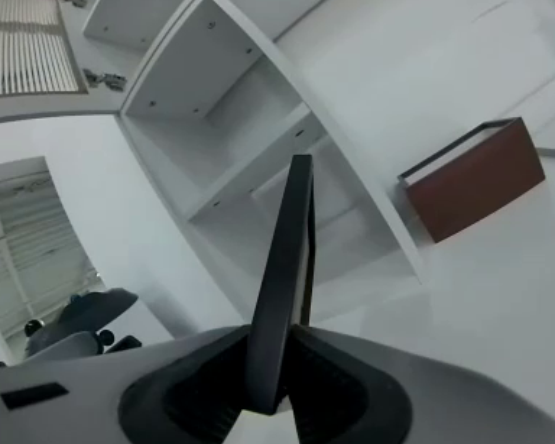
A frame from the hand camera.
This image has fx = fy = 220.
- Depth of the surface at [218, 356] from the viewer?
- It's 7.5 cm away.
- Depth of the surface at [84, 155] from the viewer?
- It's 90.2 cm away.
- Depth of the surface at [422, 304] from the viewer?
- It's 21.2 cm away.
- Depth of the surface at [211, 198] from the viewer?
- It's 31.8 cm away.
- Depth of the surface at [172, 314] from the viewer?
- It's 95.7 cm away.
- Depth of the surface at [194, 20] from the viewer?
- It's 25.1 cm away.
